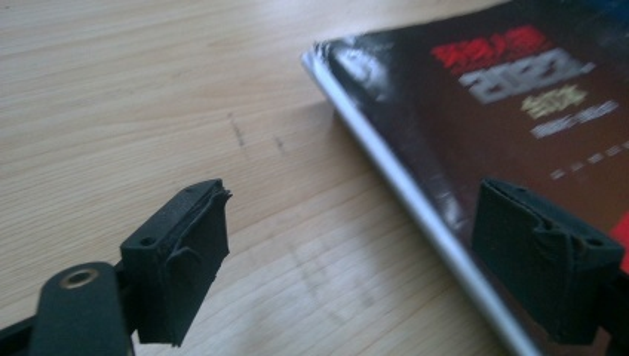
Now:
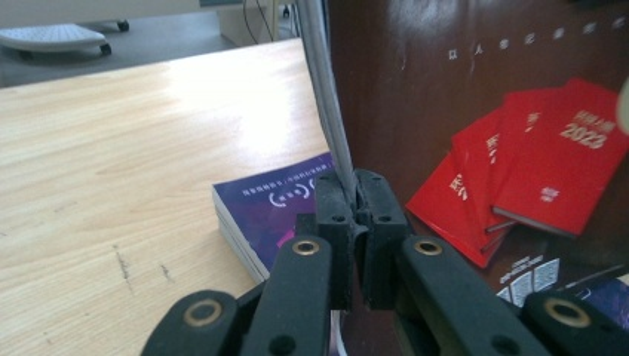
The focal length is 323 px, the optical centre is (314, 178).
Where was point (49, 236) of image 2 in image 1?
[170, 98]
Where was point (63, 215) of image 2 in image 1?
[180, 81]
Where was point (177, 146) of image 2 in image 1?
[285, 24]
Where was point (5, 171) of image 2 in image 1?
[127, 36]
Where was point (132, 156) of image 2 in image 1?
[241, 31]
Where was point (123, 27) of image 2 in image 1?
out of view
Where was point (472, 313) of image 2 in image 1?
on the gripper
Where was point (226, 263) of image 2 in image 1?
[341, 144]
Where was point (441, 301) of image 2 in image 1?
on the gripper
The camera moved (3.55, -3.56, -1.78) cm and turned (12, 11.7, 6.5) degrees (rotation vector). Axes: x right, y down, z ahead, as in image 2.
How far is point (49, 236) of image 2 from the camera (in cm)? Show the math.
In image 1: (170, 98)
Lens distortion: small
With the camera's turn undone = (170, 98) rotated by (-12, -11.7, -6.5) degrees = (81, 184)
Parallax in y = 184 - 236 = -52 px
Pixels from centre = 184 - 178 = 6 px
Depth = (focal length * move down - pixels from centre * move ahead) / parallax = (323 * (-3.56) - 6 * (-1.78)) / (-52) = (-1149.88 - (-10.68)) / (-52) = -1139.2 / (-52) = 21.9 cm
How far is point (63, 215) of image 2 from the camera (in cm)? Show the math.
In image 1: (180, 81)
Lens distortion: small
With the camera's turn undone = (180, 81) rotated by (-12, -11.7, -6.5) degrees = (94, 165)
Parallax in y = 165 - 215 = -50 px
Pixels from centre = 165 - 178 = -13 px
Depth = (focal length * move down - pixels from centre * move ahead) / parallax = (323 * (-3.56) - (-13) * (-1.78)) / (-50) = (-1149.88 - 23.14) / (-50) = -1173.02 / (-50) = 23.5 cm
